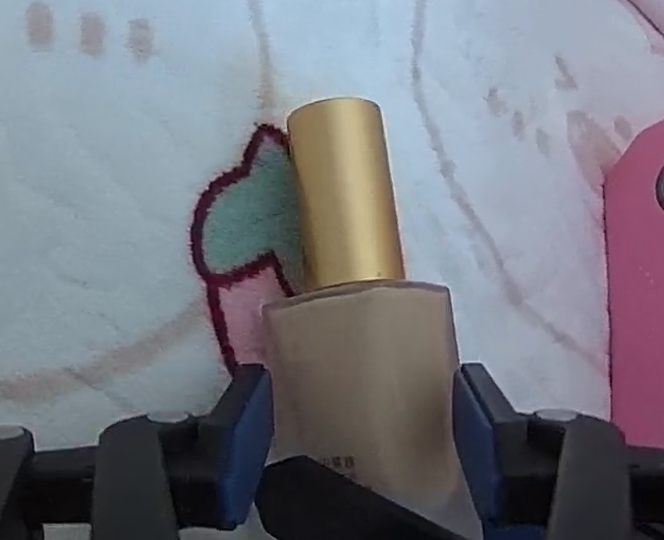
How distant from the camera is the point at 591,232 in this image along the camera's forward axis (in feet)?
0.93

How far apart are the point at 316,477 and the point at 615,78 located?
0.840 feet

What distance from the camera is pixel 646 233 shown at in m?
0.27

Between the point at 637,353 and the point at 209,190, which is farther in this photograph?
the point at 637,353

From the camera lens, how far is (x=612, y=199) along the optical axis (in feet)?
0.95

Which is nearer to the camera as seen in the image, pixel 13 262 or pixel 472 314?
pixel 13 262

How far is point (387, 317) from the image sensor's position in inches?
5.78

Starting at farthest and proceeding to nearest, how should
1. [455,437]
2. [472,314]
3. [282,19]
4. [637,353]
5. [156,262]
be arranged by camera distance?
1. [637,353]
2. [472,314]
3. [282,19]
4. [156,262]
5. [455,437]

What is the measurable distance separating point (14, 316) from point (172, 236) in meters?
0.04

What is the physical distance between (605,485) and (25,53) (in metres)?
0.15

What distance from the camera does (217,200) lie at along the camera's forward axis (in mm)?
185

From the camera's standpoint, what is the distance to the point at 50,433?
146 mm

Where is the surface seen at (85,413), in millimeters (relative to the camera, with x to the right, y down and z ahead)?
(-51, 30, 152)

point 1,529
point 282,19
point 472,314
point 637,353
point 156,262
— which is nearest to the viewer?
point 1,529

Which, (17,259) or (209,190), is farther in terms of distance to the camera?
(209,190)

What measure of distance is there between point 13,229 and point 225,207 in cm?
5.4

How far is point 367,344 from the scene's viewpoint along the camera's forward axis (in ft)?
0.48

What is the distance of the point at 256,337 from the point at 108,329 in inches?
1.47

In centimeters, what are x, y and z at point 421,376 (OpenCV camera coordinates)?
(1.8, 2.1, 15.0)

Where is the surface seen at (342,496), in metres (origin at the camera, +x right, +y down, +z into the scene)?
(0.002, 0.042, 0.136)

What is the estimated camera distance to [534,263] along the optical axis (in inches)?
10.06

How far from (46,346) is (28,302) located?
1.0 cm

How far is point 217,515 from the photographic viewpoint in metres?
0.10
